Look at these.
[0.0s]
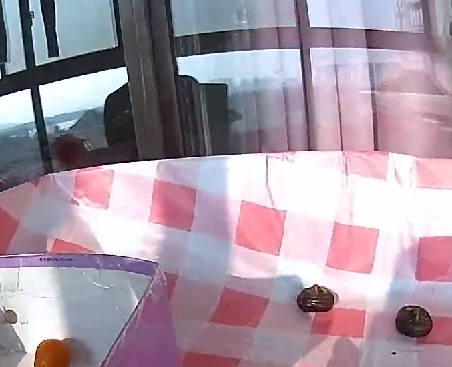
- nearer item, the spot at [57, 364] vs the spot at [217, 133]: the spot at [57, 364]
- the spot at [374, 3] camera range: 0.67 meters
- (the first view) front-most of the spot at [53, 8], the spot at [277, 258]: the spot at [277, 258]
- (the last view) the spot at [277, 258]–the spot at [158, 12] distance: 0.37 meters
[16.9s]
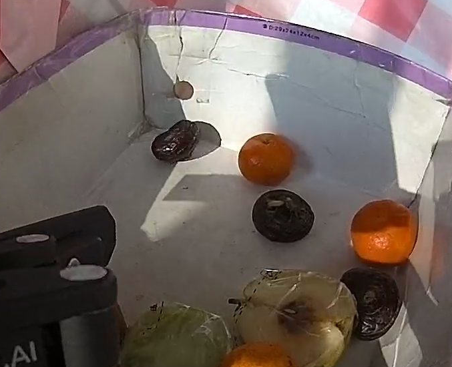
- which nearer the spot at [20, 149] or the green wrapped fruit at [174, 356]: the green wrapped fruit at [174, 356]
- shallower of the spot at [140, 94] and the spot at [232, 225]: the spot at [232, 225]
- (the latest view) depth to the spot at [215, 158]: 0.34 meters
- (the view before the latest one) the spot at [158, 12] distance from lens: 0.55 meters
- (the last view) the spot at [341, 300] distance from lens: 0.20 meters
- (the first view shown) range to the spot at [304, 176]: 0.46 meters
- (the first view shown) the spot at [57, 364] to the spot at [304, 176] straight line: 0.33 meters
